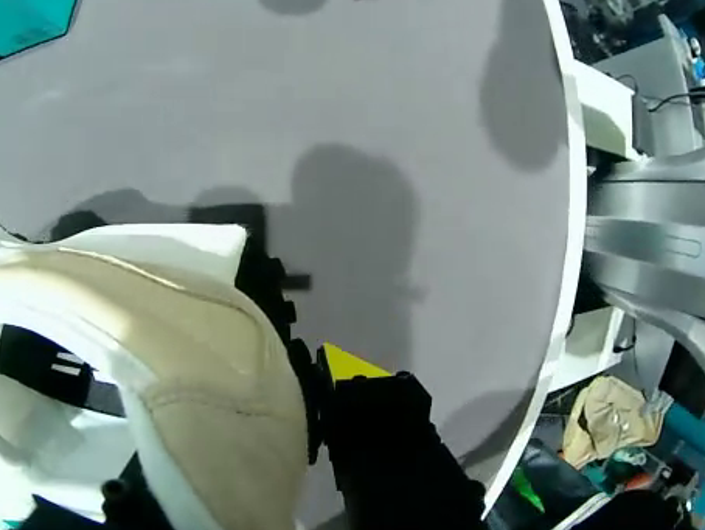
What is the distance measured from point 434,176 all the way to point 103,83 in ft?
1.145

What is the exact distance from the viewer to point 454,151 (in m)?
0.303

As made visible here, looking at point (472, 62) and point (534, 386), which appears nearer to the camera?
point (472, 62)

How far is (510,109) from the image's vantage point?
30.7 centimetres

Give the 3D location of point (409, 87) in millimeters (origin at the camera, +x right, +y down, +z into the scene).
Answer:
(60, -167, 282)

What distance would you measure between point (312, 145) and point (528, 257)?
272 mm

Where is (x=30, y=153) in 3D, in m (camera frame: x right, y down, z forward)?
(-0.350, -0.112, 0.213)

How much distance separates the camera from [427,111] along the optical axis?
29.0 cm

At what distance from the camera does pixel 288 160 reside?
0.275m

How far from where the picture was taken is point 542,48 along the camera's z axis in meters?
0.302

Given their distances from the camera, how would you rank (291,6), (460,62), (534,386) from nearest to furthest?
(291,6)
(460,62)
(534,386)

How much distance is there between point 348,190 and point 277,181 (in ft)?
0.212

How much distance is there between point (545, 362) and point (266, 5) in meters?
0.553

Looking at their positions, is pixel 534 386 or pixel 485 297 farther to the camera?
pixel 534 386

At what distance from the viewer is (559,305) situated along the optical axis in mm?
378

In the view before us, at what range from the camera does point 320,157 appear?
0.919 ft

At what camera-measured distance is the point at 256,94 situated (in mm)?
257
